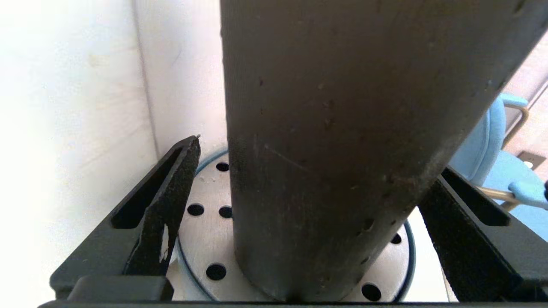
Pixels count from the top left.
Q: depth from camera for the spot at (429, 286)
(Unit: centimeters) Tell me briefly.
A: Somewhere near 18.5 centimetres.
